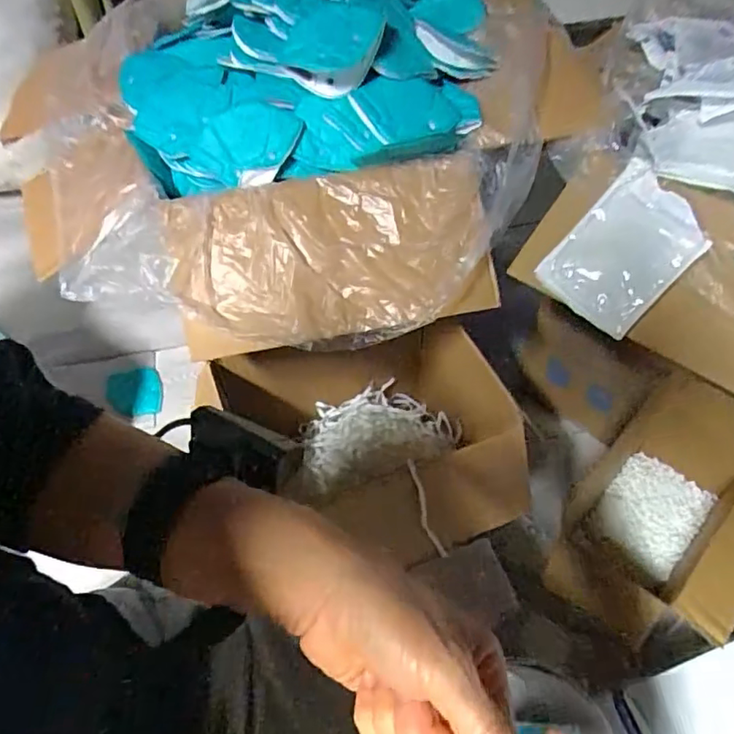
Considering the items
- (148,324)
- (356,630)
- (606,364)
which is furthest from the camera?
(148,324)

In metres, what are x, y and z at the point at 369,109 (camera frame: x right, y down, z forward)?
(0.003, -0.321, 0.711)

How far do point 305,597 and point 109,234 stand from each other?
55.8cm

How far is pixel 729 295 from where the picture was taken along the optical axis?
606 millimetres

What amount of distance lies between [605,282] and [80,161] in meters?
0.676

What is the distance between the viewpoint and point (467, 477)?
2.318ft

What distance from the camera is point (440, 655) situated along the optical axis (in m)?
0.240

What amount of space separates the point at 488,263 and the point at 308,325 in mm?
230

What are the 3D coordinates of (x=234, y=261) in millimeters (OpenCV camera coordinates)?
(-155, -124, 669)

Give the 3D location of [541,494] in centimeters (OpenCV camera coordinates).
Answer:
(32.9, 24.0, 107.4)

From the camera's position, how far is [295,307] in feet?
2.124

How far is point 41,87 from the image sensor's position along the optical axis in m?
0.788

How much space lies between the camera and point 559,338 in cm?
91.5

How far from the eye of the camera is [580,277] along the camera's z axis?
2.176 ft

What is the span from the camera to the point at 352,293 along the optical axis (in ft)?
2.234

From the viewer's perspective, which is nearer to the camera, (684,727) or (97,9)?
(684,727)

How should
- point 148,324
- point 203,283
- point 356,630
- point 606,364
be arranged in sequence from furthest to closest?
point 148,324 → point 606,364 → point 203,283 → point 356,630

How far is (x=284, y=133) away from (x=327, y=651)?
0.609 m

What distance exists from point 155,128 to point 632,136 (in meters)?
0.625

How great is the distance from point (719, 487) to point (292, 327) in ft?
2.492

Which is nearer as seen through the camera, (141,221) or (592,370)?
(141,221)

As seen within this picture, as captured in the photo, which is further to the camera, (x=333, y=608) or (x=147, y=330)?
(x=147, y=330)

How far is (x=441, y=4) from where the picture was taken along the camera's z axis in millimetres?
887
